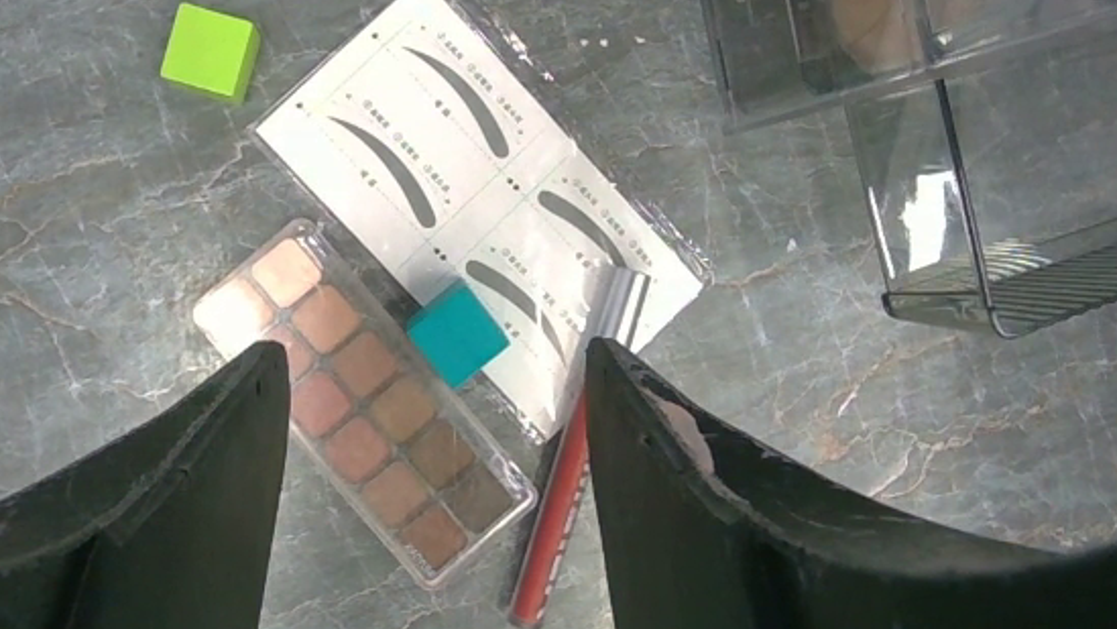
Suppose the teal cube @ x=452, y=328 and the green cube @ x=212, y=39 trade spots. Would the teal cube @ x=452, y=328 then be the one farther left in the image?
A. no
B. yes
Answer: B.
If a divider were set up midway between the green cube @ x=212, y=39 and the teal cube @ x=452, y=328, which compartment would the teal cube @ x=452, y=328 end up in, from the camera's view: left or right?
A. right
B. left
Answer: A.
